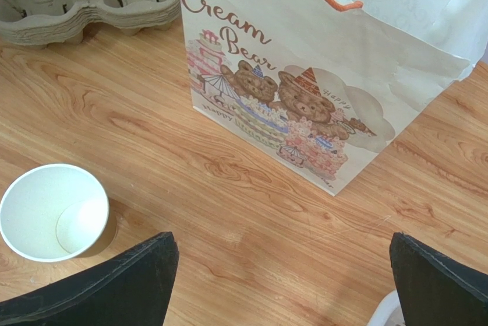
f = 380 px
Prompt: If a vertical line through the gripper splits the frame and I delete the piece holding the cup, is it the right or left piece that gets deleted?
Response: Left

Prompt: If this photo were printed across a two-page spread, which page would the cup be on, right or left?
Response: Left

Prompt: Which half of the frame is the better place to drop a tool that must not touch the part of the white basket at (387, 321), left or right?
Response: Left

